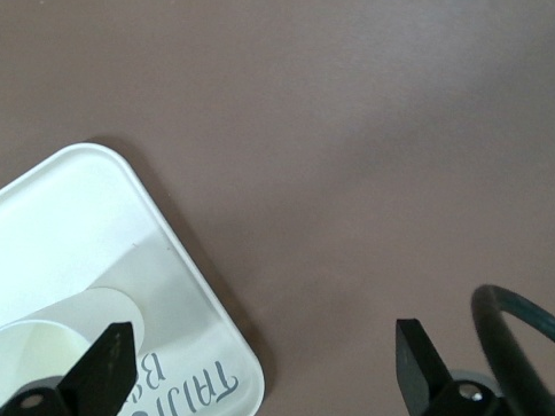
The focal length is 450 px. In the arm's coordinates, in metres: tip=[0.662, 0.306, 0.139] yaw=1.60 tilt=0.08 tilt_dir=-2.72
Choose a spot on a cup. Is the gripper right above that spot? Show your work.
Cup: pixel (30, 352)
Going straight down, the gripper lands at: (282, 244)
Gap right in the image: about -0.175 m
Gap up in the image: about -0.071 m
Image right, in the arm's axes = (cos(yaw), sin(yaw)) = (cos(1.60), sin(1.60)) = (-0.029, 1.000)
Image up, in the arm's axes = (-sin(yaw), cos(yaw)) = (-1.000, -0.029)
Move = gap right * image right + gap up * image up = -0.175 * (-0.029, 1.000) + (-0.071) * (-1.000, -0.029) = (0.076, -0.173) m
New position = tip + move = (0.662, 0.306) + (0.076, -0.173) = (0.738, 0.133) m
Length of the move = sqrt(0.076^2 + (-0.173)^2) = 0.189 m
Lined up (within 0.02 m)? 0.189 >= 0.02, so no
